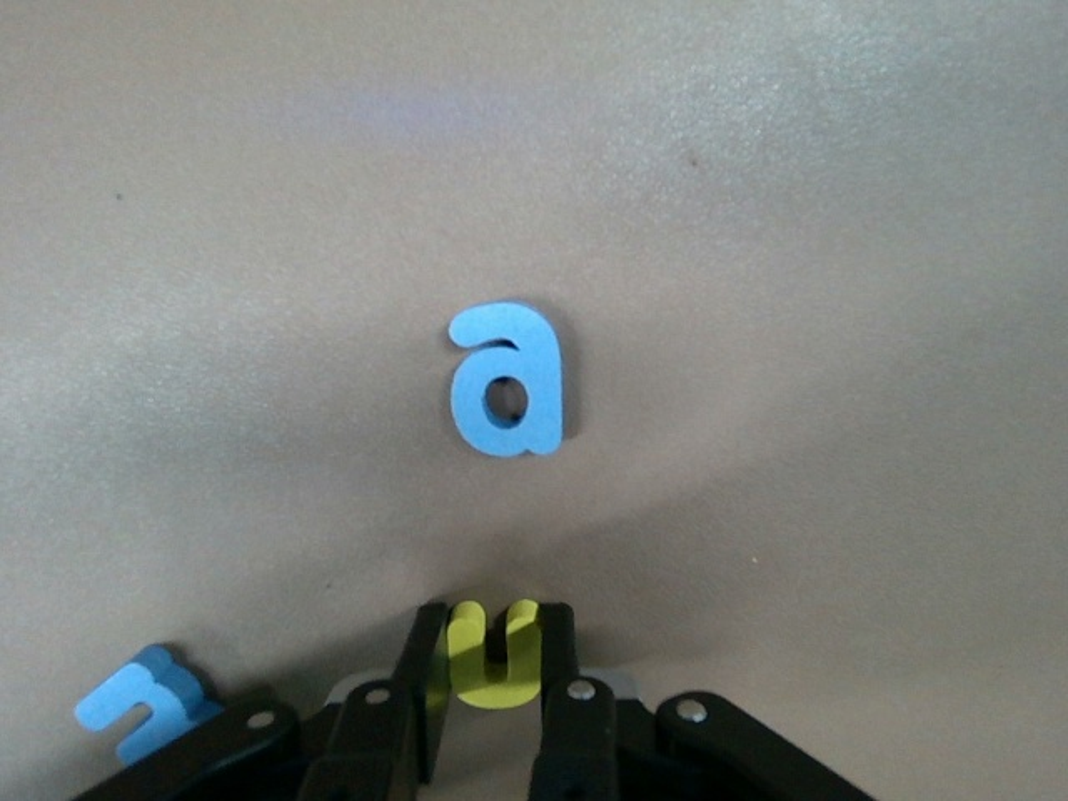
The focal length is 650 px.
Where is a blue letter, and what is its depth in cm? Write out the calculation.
Location: (513, 337)
Edge pixels: (504, 302), (508, 456)
Size in pixels = √((508 - 504)² + (456 - 302)²) = 154 px
Physical size ≈ 3.3 cm
Depth = focal length · physical size / size in pixels = 650 · 3.3 / 154 = 13.9 cm
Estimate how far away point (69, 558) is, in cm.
15.6
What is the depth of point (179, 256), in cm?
14.1
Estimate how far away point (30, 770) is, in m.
0.17
